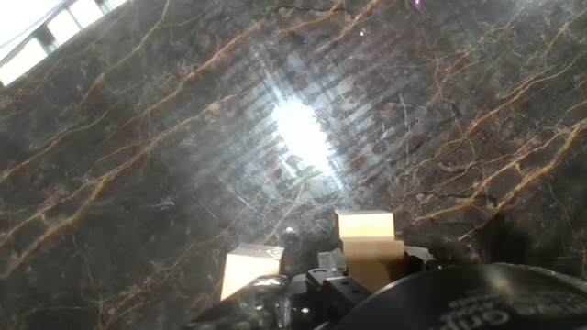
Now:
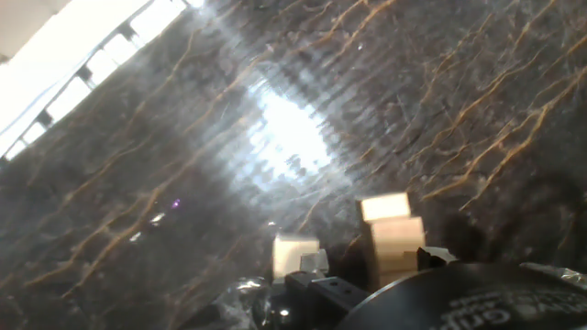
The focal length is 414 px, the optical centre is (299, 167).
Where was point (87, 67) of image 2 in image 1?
[47, 28]
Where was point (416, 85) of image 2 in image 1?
[424, 85]
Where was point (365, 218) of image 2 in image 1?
[341, 237]
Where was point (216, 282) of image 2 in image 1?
[161, 293]
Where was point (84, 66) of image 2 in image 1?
[44, 26]
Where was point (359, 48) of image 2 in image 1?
[362, 34]
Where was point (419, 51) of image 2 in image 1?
[432, 45]
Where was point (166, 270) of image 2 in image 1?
[104, 272]
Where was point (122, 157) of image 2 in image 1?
[71, 134]
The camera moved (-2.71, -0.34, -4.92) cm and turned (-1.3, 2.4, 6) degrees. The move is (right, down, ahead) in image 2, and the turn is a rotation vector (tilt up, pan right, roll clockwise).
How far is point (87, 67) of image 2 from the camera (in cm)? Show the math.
Match in image 1: (47, 28)
Lens distortion: small
Without the rotation = (47, 28) rotated by (1.3, -2.4, -6) degrees = (6, 43)
Disparity in x = 6 - 87 = -81 px
Pixels from centre = 6 - 299 = -293 px
Depth = (focal length * move right - pixels from centre * move ahead) / disparity = (414 * (-2.71) - (-293) * (-4.92)) / (-81) = (-1121.94 - 1441.56) / (-81) = -2563.5 / (-81) = 31.6 cm
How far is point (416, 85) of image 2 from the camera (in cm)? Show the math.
Match in image 1: (424, 85)
Lens distortion: small
Without the rotation = (424, 85) rotated by (1.3, -2.4, -6) degrees = (396, 65)
Disparity in x = 396 - 416 = -20 px
Pixels from centre = 396 - 299 = 97 px
Depth = (focal length * move right - pixels from centre * move ahead) / disparity = (414 * (-2.71) - 97 * (-4.92)) / (-20) = (-1121.94 - (-477.24)) / (-20) = -644.7 / (-20) = 32.2 cm
